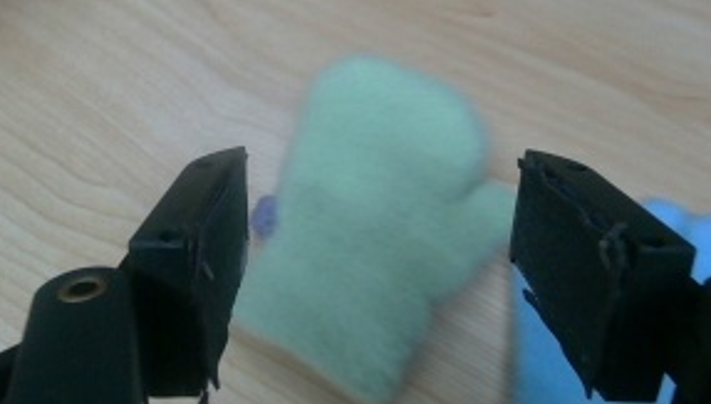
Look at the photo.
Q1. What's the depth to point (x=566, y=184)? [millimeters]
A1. Around 87 millimeters.

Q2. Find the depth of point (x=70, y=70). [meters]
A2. Around 0.221 meters.

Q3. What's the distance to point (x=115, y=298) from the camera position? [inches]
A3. Around 2.6 inches.

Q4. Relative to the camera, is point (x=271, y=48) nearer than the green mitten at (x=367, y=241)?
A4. No.

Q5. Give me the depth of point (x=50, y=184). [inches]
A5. Around 7.9 inches.

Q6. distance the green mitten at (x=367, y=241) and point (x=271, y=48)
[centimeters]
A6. Around 10.5 centimeters.

